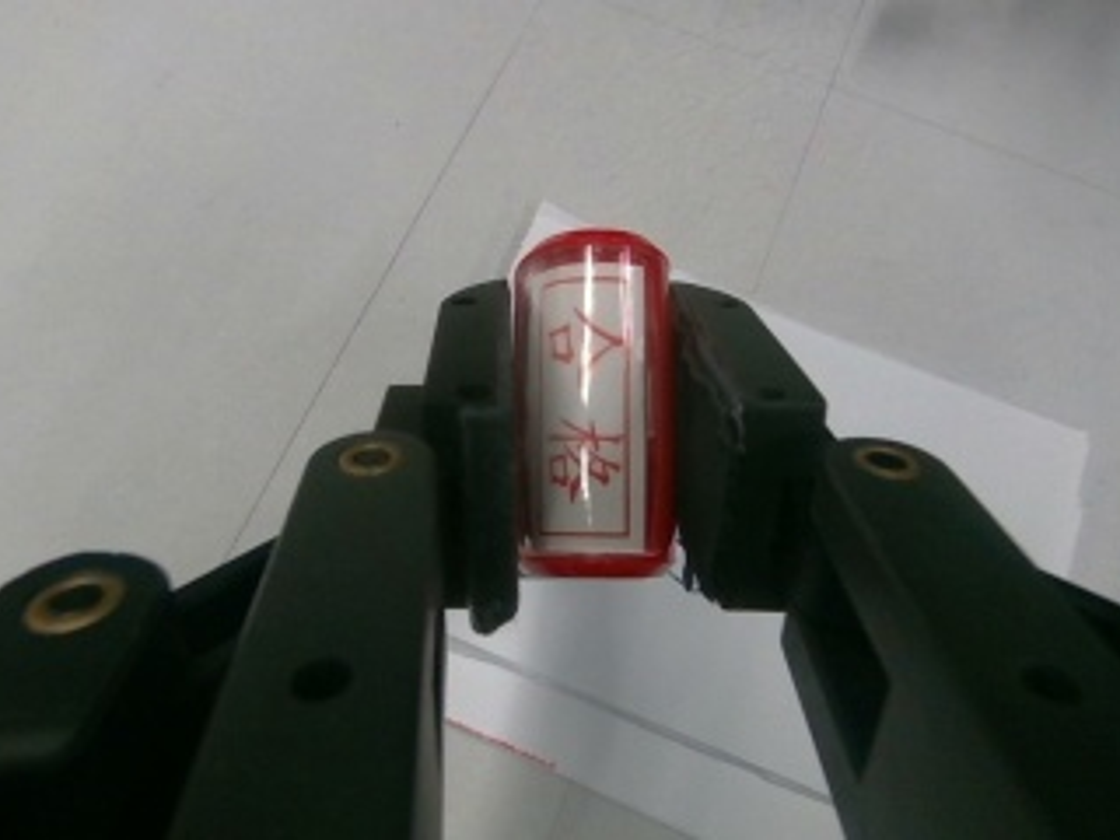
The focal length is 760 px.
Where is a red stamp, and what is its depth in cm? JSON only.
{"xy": [593, 411], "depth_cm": 10.1}
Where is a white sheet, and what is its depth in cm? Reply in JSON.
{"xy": [915, 421], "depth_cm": 19.3}
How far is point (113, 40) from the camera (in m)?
0.222
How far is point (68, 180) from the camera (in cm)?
20.6
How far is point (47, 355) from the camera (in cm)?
19.0
